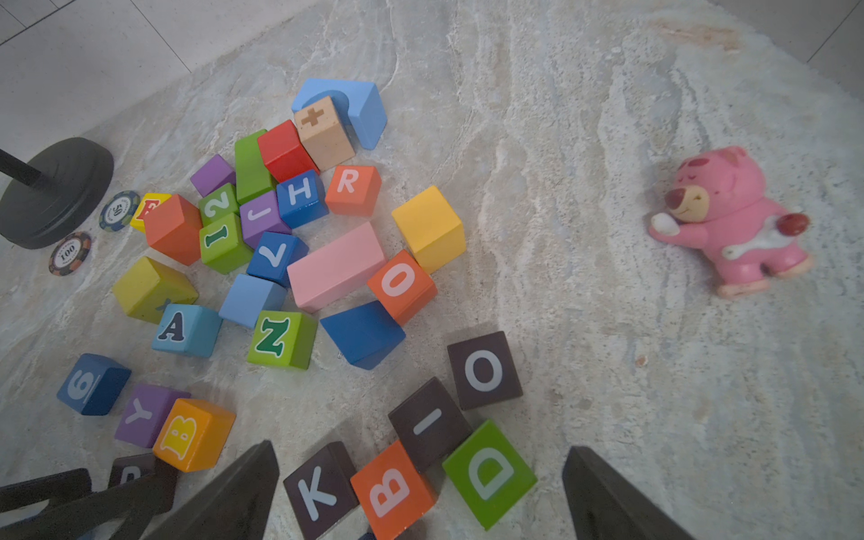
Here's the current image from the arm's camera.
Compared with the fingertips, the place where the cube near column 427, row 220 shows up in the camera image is higher.
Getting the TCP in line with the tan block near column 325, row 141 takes 6.9 centimeters left and 7.8 centimeters up.
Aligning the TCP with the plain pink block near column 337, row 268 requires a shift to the left.
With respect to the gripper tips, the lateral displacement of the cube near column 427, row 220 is 0.4 centimeters right.
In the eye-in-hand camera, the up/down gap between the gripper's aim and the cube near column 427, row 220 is 4.4 centimeters up.
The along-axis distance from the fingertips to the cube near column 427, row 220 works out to 10.2 centimeters.
